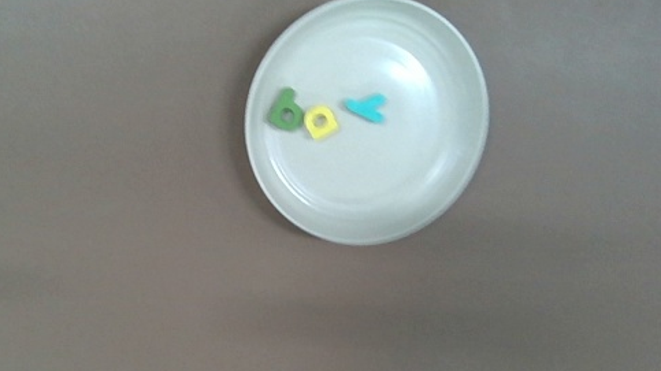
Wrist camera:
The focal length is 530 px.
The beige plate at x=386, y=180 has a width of 19.7cm.
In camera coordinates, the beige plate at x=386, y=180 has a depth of 46.3cm.
